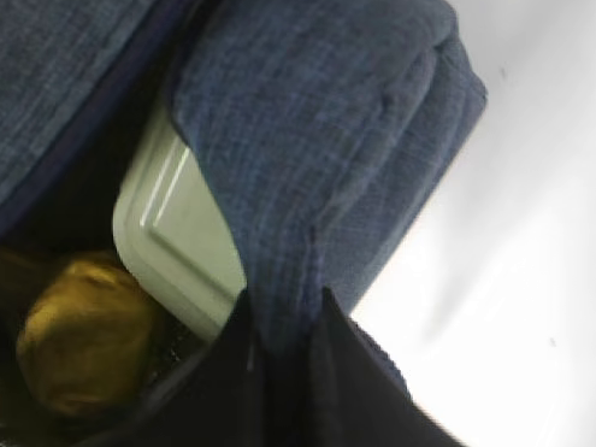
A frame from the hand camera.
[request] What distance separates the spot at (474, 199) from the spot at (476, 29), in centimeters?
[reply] 8.4 cm
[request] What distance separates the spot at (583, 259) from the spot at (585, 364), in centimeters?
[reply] 5.0 cm
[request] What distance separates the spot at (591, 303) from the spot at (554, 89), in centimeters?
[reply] 10.4 cm
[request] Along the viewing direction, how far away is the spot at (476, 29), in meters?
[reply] 0.293 m
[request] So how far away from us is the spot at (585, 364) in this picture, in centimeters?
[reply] 29.0 cm
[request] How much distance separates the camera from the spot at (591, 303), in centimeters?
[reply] 28.9 cm
